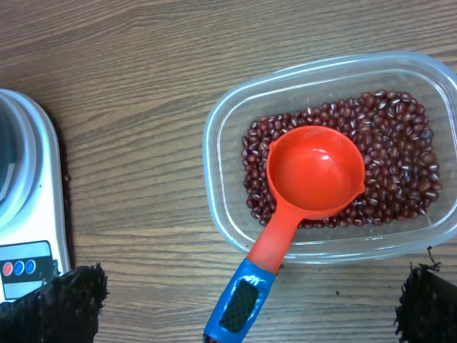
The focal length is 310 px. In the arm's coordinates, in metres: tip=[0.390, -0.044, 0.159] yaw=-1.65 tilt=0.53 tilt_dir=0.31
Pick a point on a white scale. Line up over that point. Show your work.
White scale: pixel (9, 252)
Spot straight below the gripper: (291, 237)
Error right in the image ≈ -0.284 m
Error up in the image ≈ -0.035 m
Image right, in the arm's axes = (cos(yaw), sin(yaw)) = (cos(-1.65), sin(-1.65)) = (-0.079, -0.997)
Image up, in the arm's axes = (-sin(yaw), cos(yaw)) = (0.997, -0.079)
Move = error right * image right + error up * image up = -0.284 * (-0.079, -0.997) + (-0.035) * (0.997, -0.079) = (-0.012, 0.286) m
Target = tip + move = (0.390, -0.044) + (-0.012, 0.286) = (0.378, 0.242) m
Distance to move = sqrt((-0.012)^2 + 0.286^2) = 0.286 m
Lined up before the move (within 0.02 m)? 0.286 >= 0.02, so no
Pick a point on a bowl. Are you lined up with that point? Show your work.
Bowl: pixel (327, 80)
Spot straight below the gripper: (291, 237)
Error right in the image ≈ 0.023 m
Error up in the image ≈ 0.096 m
Image right, in the arm's axes = (cos(yaw), sin(yaw)) = (cos(-1.65), sin(-1.65)) = (-0.079, -0.997)
Image up, in the arm's axes = (-sin(yaw), cos(yaw)) = (0.997, -0.079)
Move = error right * image right + error up * image up = 0.023 * (-0.079, -0.997) + 0.096 * (0.997, -0.079) = (0.094, -0.031) m
Target = tip + move = (0.390, -0.044) + (0.094, -0.031) = (0.484, -0.075) m
Distance to move = sqrt(0.094^2 + (-0.031)^2) = 0.099 m
Lined up (within 0.02 m)? 0.099 >= 0.02, so no
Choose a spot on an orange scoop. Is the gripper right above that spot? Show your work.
Orange scoop: pixel (314, 158)
Spot straight below the gripper: (291, 237)
Error right in the image ≈ 0.013 m
Error up in the image ≈ 0.050 m
Image right, in the arm's axes = (cos(yaw), sin(yaw)) = (cos(-1.65), sin(-1.65)) = (-0.079, -0.997)
Image up, in the arm's axes = (-sin(yaw), cos(yaw)) = (0.997, -0.079)
Move = error right * image right + error up * image up = 0.013 * (-0.079, -0.997) + 0.050 * (0.997, -0.079) = (0.049, -0.017) m
Target = tip + move = (0.390, -0.044) + (0.049, -0.017) = (0.439, -0.061) m
Distance to move = sqrt(0.049^2 + (-0.017)^2) = 0.052 m
Lined up (within 0.02 m)? 0.052 >= 0.02, so no
